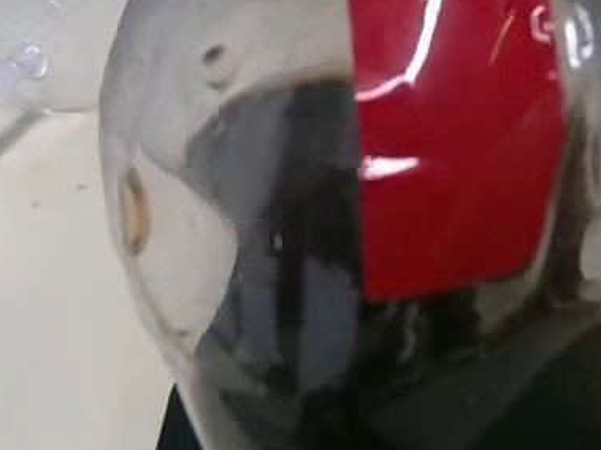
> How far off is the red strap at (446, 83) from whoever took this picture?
8.1 centimetres
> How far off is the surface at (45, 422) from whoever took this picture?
18.7 centimetres
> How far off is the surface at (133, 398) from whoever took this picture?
19.1 centimetres
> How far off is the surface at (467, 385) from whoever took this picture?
7.8 centimetres
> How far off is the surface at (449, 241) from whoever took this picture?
8.3 centimetres
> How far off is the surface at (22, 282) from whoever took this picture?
23.7 centimetres
